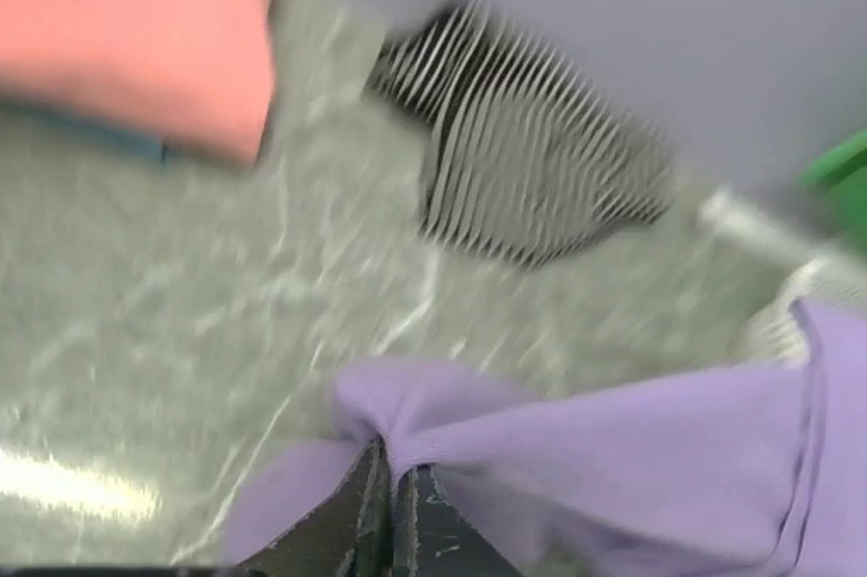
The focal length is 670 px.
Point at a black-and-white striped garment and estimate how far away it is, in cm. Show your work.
Position in the image: (535, 171)
Opposite edges: (380, 54), (609, 234)
Apparent span = √((609 − 380)² + (234 − 54)²) = 291 px
Real span ≈ 25.8 cm
Distance = focal length × real span ÷ apparent span = 670 × 25.8 ÷ 291 = 59.4 cm
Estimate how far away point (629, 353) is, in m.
0.599
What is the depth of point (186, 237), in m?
0.470
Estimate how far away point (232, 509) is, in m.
0.426
